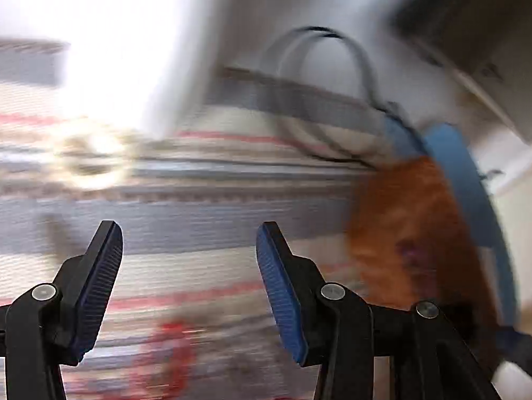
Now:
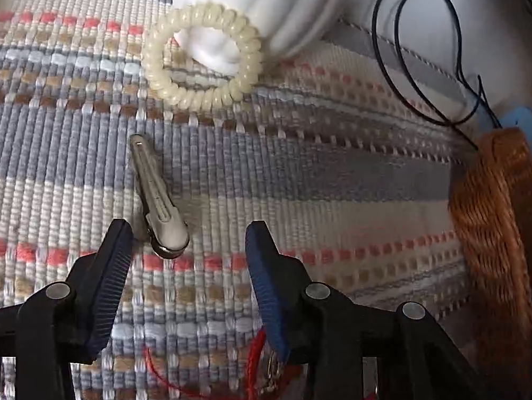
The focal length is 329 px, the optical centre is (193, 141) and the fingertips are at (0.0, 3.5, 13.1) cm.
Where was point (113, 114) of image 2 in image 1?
[36, 196]
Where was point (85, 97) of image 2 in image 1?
[14, 184]
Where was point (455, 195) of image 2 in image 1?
[353, 227]
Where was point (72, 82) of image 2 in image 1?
[4, 172]
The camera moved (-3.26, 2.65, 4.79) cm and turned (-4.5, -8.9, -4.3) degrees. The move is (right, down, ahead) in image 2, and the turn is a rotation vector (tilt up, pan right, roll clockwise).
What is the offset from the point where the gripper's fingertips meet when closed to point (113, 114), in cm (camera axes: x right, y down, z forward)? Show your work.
Match in image 1: (36, 196)
Lens distortion: too large to triangulate
Depth ≈ 15.1 cm
Right of the camera = (x - centre x) · depth / focal length = (113 - 193) · 15.1 / 329 = -3.7 cm
Down from the camera = (y - centre y) · depth / focal length = (114 - 141) · 15.1 / 329 = -1.2 cm
Offset = (right, down, depth) - fingertips = (-3.7, -1.2, 15.1) - (0.0, 3.5, 13.1) = (-3.7, -4.7, 2.0) cm
Would the fingertips close on that exact spot? no
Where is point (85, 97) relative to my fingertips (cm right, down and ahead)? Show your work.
Match in image 1: (14, 184)
Lens distortion: too large to triangulate
Depth ≈ 15.2 cm
Right of the camera ≈ -5.2 cm
Down from the camera ≈ -2.1 cm
Offset = (right, down, depth) - fingertips = (-5.2, -2.1, 15.2) - (0.0, 3.5, 13.1) = (-5.2, -5.6, 2.1) cm
Would the fingertips close on that exact spot? no
